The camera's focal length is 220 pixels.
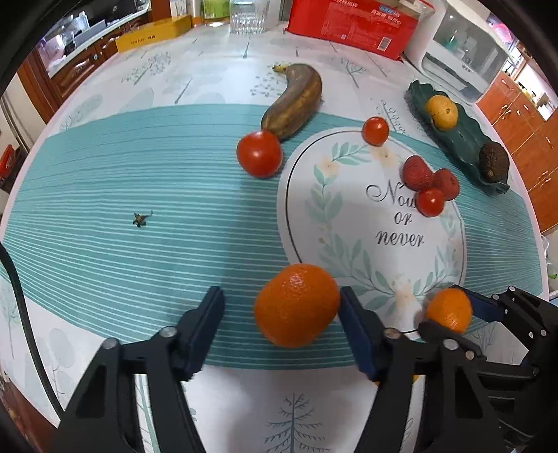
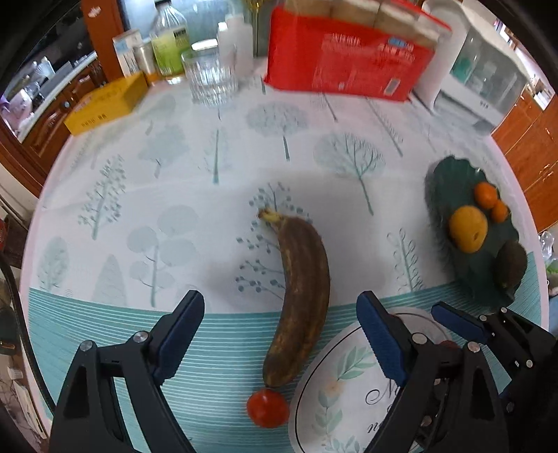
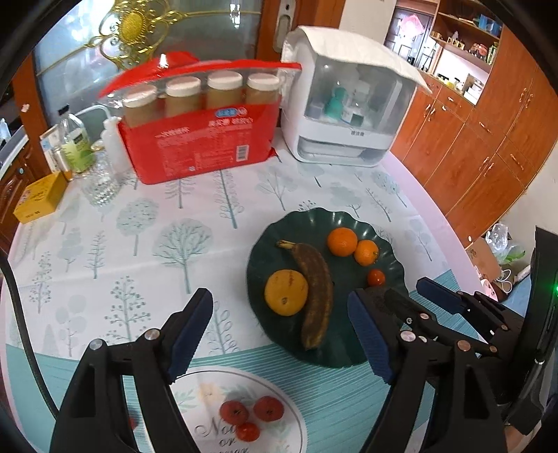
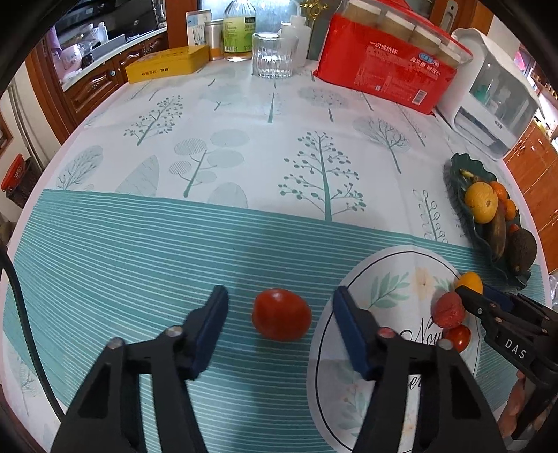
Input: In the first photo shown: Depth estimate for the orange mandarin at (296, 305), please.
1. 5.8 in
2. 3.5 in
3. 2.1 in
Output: 2.
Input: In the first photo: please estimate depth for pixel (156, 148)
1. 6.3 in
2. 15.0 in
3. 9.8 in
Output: 1.
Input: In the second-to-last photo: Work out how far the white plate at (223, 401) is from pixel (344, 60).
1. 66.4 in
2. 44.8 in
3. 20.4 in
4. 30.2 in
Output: 3.
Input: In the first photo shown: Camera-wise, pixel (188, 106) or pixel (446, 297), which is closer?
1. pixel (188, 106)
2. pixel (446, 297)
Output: 2.
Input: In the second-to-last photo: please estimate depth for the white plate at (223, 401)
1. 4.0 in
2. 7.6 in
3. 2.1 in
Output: 2.
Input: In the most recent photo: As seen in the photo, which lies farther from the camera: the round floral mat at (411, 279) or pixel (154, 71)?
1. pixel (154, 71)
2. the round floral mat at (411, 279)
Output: 1.
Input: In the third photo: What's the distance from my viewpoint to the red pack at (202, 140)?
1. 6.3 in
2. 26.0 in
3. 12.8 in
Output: 3.
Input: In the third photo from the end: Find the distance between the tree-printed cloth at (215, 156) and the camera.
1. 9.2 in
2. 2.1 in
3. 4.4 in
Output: 1.
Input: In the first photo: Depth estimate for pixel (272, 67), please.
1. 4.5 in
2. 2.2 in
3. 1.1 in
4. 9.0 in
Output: 4.
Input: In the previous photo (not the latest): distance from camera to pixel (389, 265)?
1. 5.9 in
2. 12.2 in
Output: 2.
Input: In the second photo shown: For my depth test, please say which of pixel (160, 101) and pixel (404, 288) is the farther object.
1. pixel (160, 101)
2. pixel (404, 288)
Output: 1.
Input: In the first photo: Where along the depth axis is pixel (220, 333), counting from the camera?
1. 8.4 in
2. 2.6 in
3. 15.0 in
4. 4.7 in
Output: 4.
